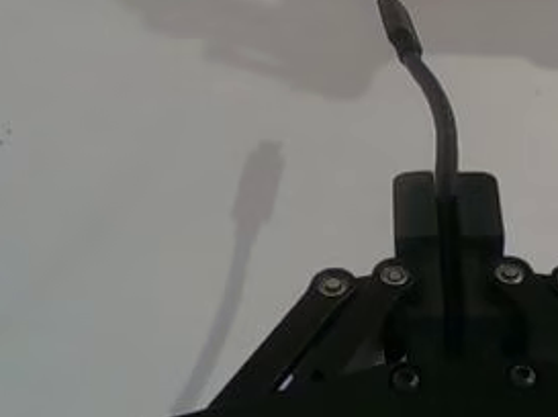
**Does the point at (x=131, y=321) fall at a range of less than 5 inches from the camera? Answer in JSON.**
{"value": false}

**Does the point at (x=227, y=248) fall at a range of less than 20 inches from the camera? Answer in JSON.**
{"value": true}

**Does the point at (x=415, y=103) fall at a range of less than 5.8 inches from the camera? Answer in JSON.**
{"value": false}

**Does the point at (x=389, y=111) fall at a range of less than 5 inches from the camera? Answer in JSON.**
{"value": false}

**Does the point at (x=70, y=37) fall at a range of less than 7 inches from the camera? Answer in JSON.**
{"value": false}

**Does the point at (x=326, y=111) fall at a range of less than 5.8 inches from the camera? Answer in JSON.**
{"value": false}

